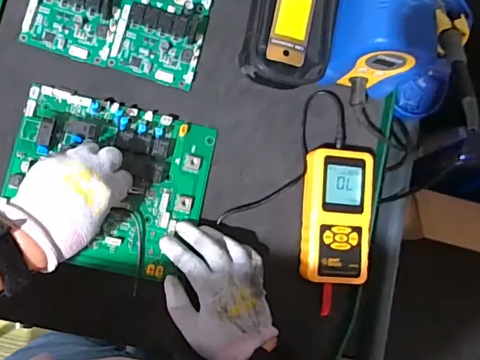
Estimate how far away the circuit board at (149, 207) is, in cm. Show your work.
Edges: (10, 159), (202, 209)
Actual size ≈ 20.3 cm
Apparent size = √((202 − 10)² + (209 − 159)²) = 198 px
Focal length ≈ 450 px
Distance from the camera = focal length × actual size / apparent size = 450 × 20.3 / 198 = 46.1 cm
